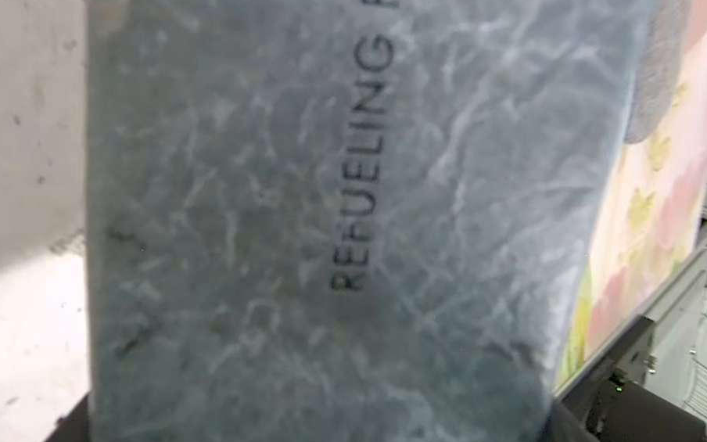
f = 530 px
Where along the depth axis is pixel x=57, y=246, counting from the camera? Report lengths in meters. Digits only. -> 0.122
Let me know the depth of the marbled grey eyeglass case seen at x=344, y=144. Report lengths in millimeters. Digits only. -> 66
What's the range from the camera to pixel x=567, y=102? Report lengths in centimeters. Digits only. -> 6.7
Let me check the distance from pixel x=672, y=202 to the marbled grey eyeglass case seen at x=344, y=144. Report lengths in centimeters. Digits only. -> 52.9
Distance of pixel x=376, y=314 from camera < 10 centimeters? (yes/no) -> Yes.
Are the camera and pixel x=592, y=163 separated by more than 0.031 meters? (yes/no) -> Yes.
